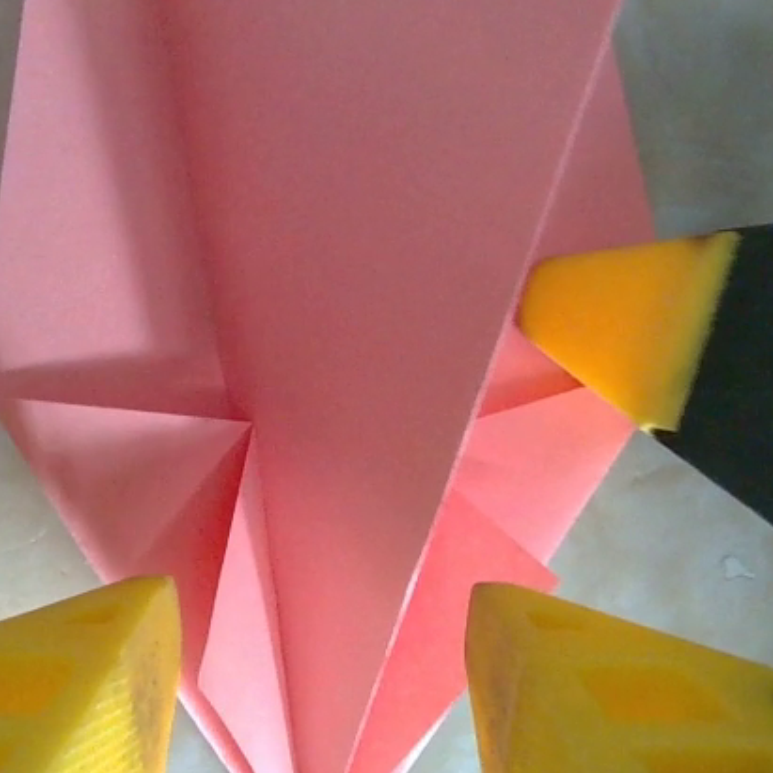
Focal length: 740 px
**Check: the paper at column 211, row 354 lies to the left of the end effector? Return a boolean.**
True

**What distance along the pointing axis separates the jaws from the paper at column 211, row 354? (in inches)**
1.6 inches

**Figure out if the end effector must move up or down in its own image frame to point at the paper at column 211, row 354.**
Up

